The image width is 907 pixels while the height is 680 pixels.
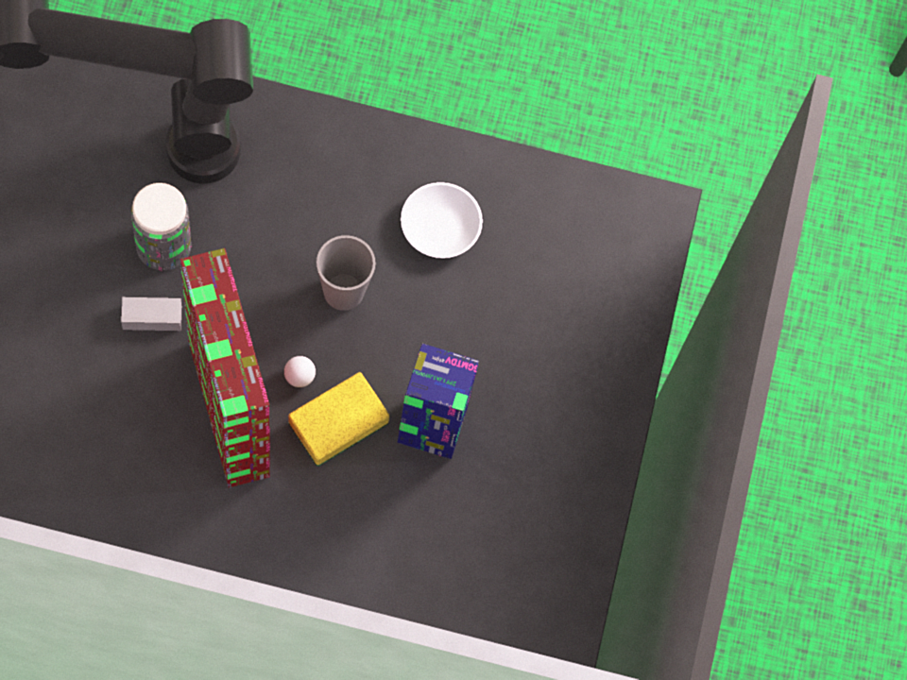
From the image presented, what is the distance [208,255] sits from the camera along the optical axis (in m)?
2.72

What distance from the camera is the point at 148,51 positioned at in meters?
2.84

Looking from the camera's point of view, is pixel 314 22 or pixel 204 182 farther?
pixel 314 22

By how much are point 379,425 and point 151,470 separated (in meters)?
0.29

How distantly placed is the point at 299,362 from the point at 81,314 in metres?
0.29

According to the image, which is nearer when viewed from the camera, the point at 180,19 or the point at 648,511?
the point at 648,511

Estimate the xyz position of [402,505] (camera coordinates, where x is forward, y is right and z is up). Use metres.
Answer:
(2.942, -0.066, -0.211)

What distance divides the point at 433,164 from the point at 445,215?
7.7 centimetres

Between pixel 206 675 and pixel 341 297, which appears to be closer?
pixel 206 675

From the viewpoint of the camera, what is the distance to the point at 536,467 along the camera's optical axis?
2972mm

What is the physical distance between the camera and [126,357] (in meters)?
2.98

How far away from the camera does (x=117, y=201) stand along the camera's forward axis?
305.5 centimetres

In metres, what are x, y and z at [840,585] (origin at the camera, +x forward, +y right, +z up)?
(3.935, 0.659, -0.418)

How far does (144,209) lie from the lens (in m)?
2.91

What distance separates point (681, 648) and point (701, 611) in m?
0.11

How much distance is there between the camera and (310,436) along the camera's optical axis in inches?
115.33

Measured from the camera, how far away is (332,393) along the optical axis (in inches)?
116.18

